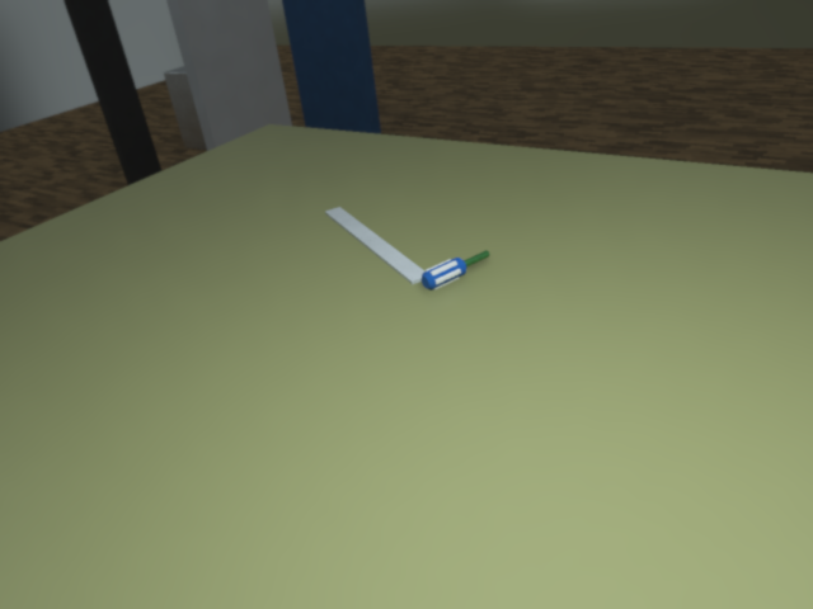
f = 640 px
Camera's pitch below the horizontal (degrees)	32°
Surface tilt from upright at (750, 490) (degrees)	90°
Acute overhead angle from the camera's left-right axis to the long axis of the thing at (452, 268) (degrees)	37°
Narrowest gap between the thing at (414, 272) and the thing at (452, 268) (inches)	0.3 inches
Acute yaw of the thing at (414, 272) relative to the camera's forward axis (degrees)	25°
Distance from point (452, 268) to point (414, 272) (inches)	1.6 inches
